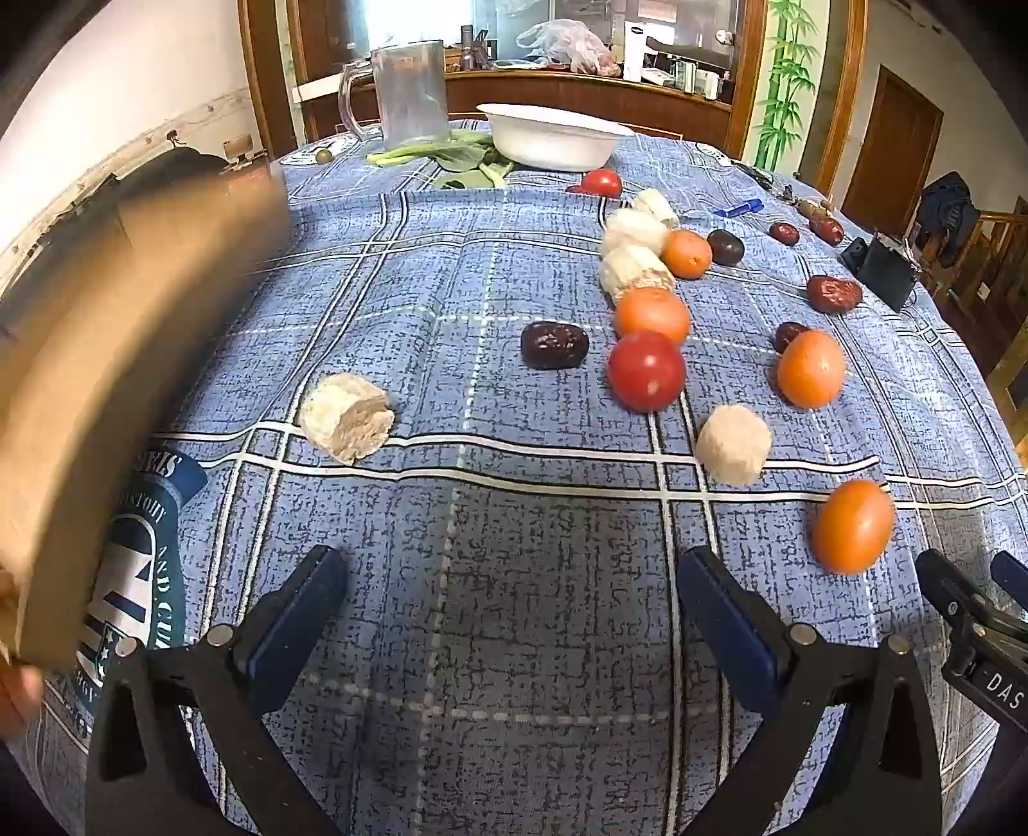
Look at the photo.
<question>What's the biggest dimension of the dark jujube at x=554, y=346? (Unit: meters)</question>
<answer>0.028 m</answer>
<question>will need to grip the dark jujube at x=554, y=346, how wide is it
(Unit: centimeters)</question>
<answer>1.9 cm</answer>
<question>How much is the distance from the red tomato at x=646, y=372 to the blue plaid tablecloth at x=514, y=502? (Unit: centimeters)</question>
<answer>6.2 cm</answer>
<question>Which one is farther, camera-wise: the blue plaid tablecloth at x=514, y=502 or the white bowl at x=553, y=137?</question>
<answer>the white bowl</answer>
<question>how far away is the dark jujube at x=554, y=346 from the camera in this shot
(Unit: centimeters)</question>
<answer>15.0 cm</answer>
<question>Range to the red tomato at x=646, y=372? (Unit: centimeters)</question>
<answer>12.7 cm</answer>
